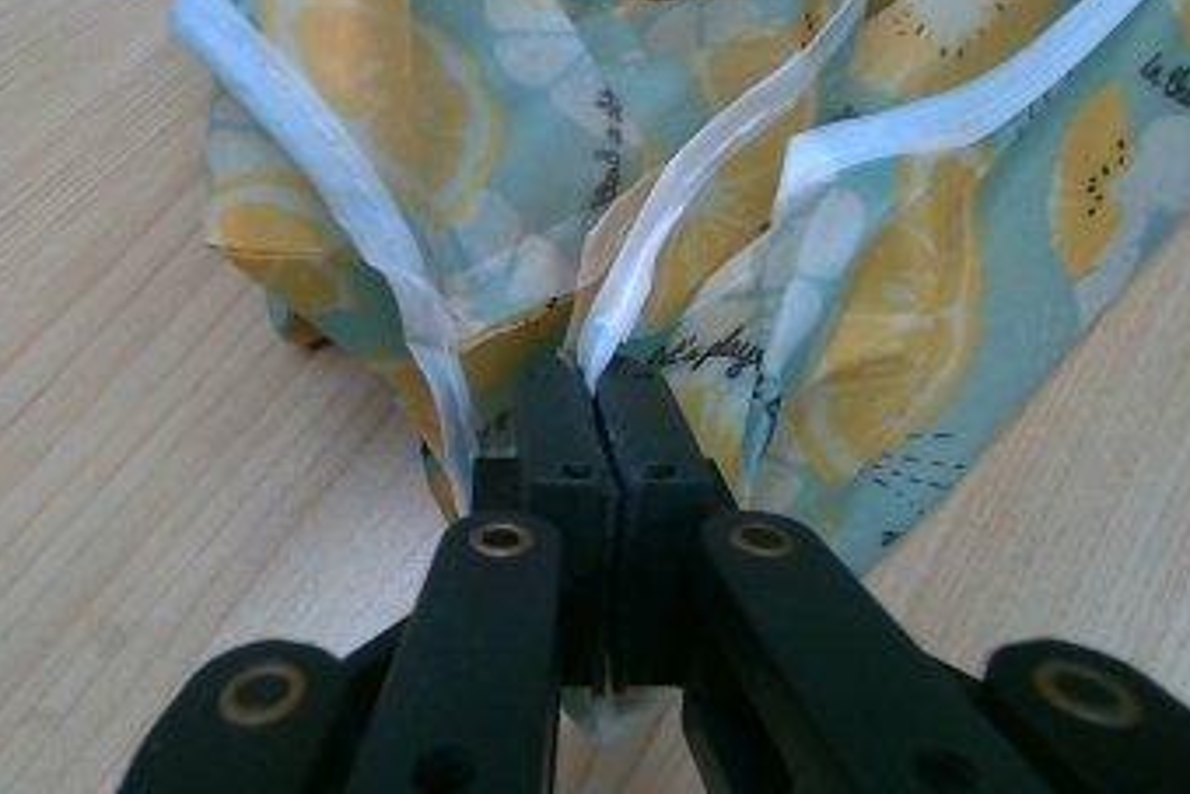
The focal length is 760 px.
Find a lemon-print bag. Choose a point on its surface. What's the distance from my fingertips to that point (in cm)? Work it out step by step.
Where the fingertips would meet: at (569, 425), depth ≈ 11.4 cm
Lemon-print bag: at (981, 204), depth ≈ 14.2 cm
Forward = object depth - fingertip depth = 14.2 - 11.4 = 2.8 cm
Right of the fingertips ≈ 8.0 cm
Down from the fingertips ≈ -3.9 cm
Straight-line distance = √(forward² + right² + down²) = √(2.8² + 8.0² + (-3.9)²) = 9.3 cm
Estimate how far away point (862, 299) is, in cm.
12.9
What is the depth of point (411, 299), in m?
0.108
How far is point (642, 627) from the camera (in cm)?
8.0
